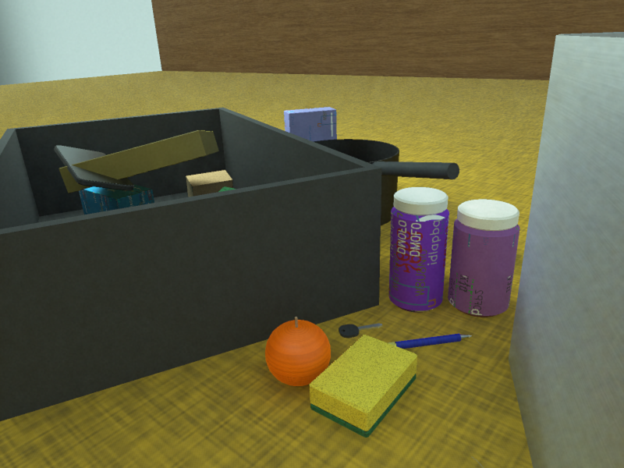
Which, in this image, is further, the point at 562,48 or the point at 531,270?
the point at 531,270

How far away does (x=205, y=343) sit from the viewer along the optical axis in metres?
0.486

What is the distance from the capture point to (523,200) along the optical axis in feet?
2.953

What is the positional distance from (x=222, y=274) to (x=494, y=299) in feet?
0.975

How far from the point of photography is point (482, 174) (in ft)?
3.525

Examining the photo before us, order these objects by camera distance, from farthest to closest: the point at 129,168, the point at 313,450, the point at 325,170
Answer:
1. the point at 129,168
2. the point at 325,170
3. the point at 313,450

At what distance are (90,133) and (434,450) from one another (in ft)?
2.704

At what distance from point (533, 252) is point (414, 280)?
16.2cm

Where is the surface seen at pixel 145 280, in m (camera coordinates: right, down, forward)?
(-0.152, 0.042, 0.435)

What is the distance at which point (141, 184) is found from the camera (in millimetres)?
977

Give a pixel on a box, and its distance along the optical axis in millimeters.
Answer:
(146, 157), 676 millimeters

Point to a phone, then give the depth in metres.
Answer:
(87, 175), 0.653 metres

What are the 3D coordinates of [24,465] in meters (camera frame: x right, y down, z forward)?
(-0.227, 0.182, 0.375)

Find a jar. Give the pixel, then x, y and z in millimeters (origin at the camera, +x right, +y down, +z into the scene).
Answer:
(483, 257), at (184, 25, 508)

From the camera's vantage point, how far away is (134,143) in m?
0.944

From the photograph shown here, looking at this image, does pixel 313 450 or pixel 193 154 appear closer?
pixel 313 450

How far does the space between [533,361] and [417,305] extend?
0.182m

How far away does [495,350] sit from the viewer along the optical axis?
485mm

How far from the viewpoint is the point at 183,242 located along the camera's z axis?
43.9cm

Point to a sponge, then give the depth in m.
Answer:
(363, 384), 0.404 m

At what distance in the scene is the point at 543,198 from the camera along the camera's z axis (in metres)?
0.369
